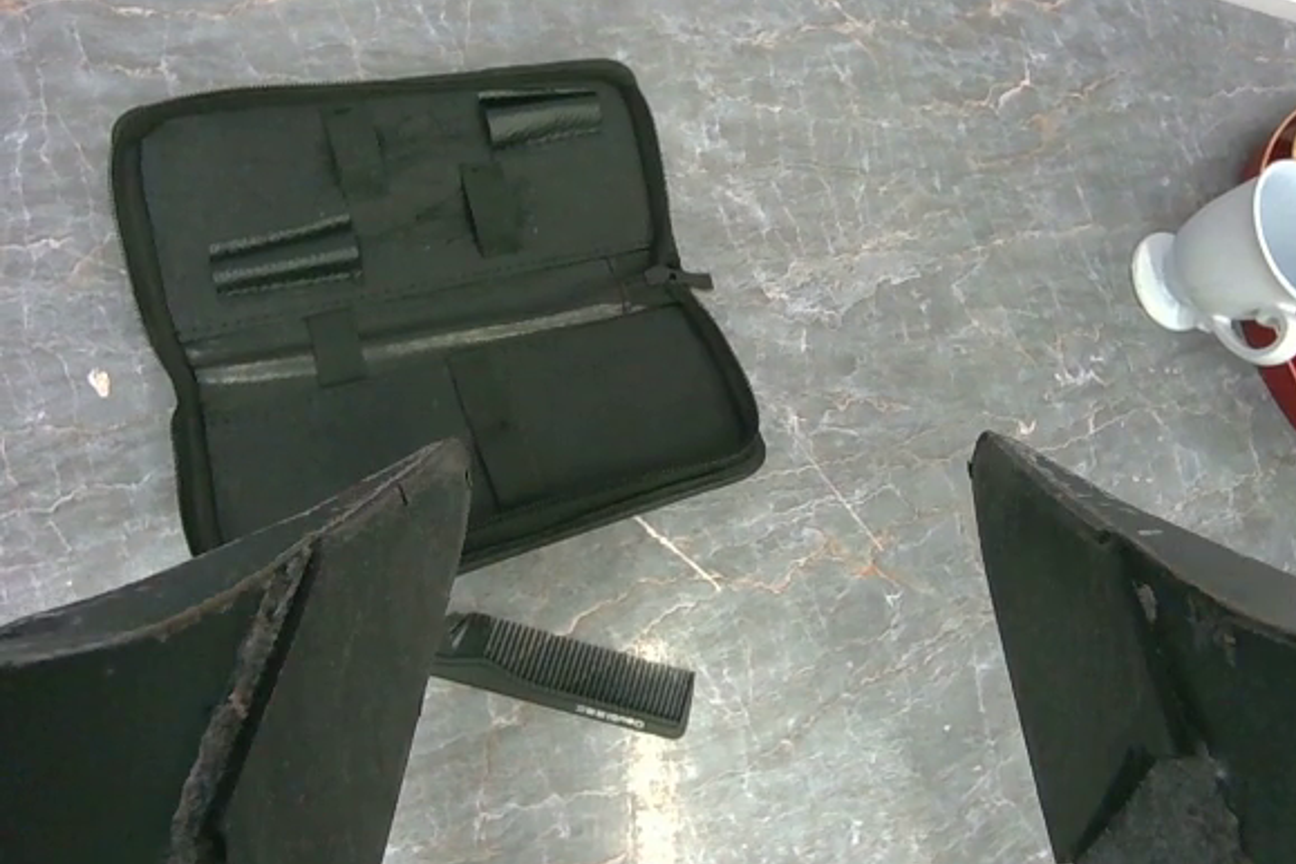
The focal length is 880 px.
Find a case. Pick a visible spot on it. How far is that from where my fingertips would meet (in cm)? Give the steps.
Where the fingertips would meet: pixel (719, 460), depth ≈ 14.9 cm
Case: pixel (381, 269), depth ≈ 36.7 cm
Ahead = object depth - fingertip depth = 36.7 - 14.9 = 21.8 cm
Right of the fingertips ≈ -14.4 cm
Down from the fingertips ≈ -5.2 cm
Distance = sqrt(ahead^2 + right^2 + down^2) = sqrt(21.8^2 + (-14.4)^2 + (-5.2)^2) = 26.6 cm
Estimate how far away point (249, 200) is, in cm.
34.8
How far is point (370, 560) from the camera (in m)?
0.109
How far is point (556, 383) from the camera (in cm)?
37.8
